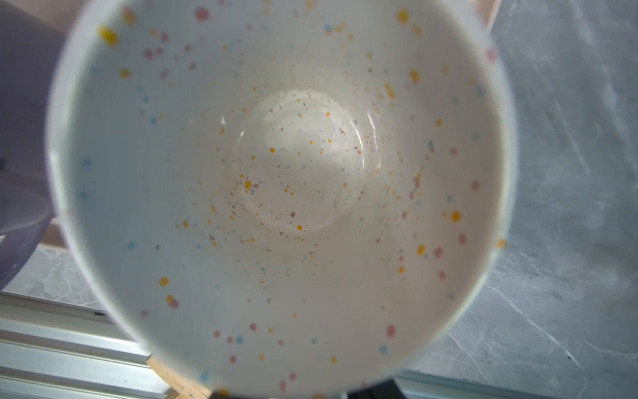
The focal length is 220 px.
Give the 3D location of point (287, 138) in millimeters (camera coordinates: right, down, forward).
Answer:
(-13, -28, 123)

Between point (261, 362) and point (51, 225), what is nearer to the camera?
point (261, 362)

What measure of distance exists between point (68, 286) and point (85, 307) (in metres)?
0.018

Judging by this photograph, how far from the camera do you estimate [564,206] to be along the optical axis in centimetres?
15.0

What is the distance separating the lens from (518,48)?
13.0 cm

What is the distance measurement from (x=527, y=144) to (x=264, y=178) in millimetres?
165

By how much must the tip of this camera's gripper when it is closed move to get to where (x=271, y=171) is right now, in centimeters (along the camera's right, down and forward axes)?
(-2.1, -6.2, 3.1)

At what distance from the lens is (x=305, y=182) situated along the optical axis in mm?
128

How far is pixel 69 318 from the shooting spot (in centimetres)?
15.8

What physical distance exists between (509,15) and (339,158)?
0.124m

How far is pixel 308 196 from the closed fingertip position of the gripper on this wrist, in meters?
0.060

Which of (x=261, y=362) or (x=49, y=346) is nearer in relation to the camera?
(x=261, y=362)

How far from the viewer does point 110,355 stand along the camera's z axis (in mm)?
162

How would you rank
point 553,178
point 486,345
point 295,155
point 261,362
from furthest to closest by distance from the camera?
point 486,345, point 553,178, point 295,155, point 261,362

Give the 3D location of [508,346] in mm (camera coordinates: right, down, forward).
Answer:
(150, 109, 169)

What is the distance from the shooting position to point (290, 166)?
12.6 centimetres

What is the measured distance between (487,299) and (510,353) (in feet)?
0.165

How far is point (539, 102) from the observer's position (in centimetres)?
13.7

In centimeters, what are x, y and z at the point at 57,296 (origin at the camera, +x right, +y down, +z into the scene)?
(-17.1, 6.6, 15.1)

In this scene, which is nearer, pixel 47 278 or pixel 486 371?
pixel 47 278

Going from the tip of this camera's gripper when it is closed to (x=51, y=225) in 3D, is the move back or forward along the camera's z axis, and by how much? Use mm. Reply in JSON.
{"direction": "forward", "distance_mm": 43}

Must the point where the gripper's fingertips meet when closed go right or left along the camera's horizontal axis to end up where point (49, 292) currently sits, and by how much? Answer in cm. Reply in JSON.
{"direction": "left", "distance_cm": 17.5}

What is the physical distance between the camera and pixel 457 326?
0.540 feet

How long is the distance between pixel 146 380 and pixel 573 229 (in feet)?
1.051

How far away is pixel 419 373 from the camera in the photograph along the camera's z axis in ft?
0.575

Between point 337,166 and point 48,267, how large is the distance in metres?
0.197

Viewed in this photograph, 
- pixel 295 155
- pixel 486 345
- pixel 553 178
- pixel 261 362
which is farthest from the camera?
pixel 486 345
